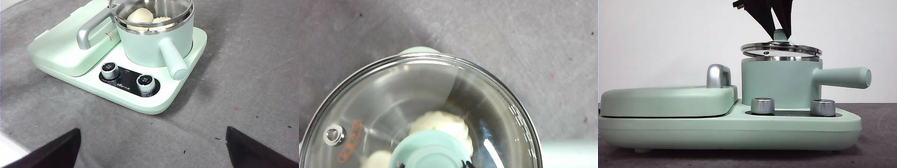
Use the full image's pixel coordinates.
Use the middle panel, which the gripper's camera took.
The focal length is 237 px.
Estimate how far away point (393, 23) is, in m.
0.321
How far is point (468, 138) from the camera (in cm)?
18.9
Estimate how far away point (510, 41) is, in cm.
33.3
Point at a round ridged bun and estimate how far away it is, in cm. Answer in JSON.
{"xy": [443, 124], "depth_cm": 18.9}
